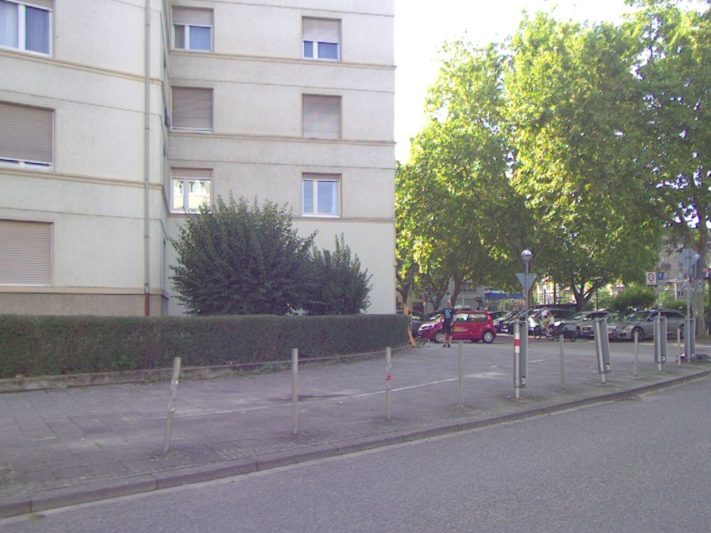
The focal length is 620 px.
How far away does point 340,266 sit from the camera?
19516 millimetres

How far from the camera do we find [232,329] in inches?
496

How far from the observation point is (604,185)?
28262 mm

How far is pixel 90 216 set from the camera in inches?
668

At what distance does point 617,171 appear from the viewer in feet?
93.8

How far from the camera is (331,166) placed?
82.2 feet

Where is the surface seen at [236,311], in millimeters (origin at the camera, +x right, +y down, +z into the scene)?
(-2480, 895, 12765)

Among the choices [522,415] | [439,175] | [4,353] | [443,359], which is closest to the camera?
[522,415]

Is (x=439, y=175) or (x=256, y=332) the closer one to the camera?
(x=256, y=332)

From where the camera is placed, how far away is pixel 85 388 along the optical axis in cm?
929

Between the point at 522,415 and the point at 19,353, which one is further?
the point at 19,353

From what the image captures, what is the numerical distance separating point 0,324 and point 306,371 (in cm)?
557

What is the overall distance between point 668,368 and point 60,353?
40.6ft

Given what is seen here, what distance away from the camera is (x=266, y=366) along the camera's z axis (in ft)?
42.1

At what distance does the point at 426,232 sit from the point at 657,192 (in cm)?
2102

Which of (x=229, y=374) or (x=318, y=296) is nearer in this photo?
(x=229, y=374)

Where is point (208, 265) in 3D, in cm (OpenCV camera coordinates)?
(-362, -2, 1501)

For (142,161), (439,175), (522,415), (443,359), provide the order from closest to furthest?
(522,415)
(443,359)
(142,161)
(439,175)

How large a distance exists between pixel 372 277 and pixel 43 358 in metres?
16.3

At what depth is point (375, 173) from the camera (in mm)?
25427

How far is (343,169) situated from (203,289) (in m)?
11.5

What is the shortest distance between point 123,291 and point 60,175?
3.48 m

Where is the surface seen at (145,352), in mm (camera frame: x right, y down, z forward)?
(-3873, 1528, 11099)
